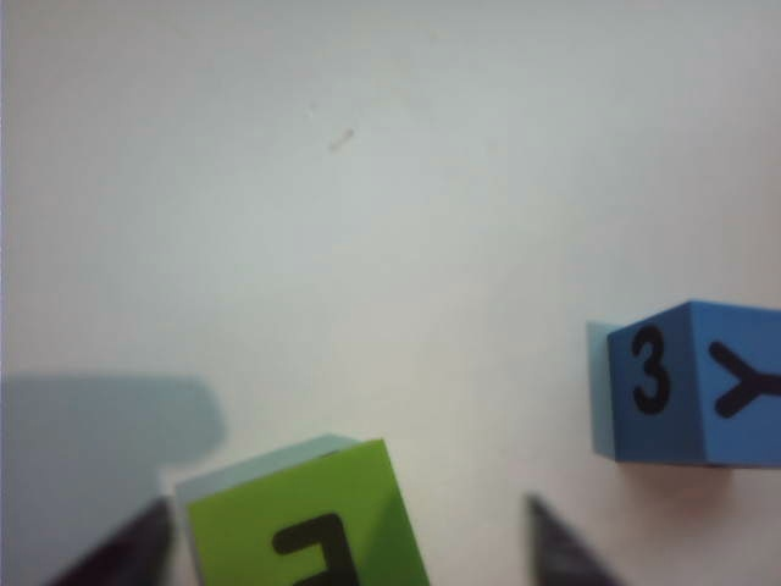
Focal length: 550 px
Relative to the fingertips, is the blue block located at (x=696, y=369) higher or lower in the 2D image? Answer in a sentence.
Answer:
In the 2D image, the blue block located at (x=696, y=369) appears higher than the fingertips.
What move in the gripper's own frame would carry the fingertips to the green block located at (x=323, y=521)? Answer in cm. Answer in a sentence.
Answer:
The move is 1.0 cm to the left, 3.9 cm down and 3.0 cm forward.
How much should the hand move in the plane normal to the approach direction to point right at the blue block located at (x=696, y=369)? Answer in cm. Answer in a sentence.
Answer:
In the gripper frame, pointing the fingers straight at the blue block located at (x=696, y=369) calls for a shift of 10.0 cm to the right and 2.5 cm down.
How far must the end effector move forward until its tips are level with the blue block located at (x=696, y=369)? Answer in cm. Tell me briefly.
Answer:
Around 7.7 cm forward.
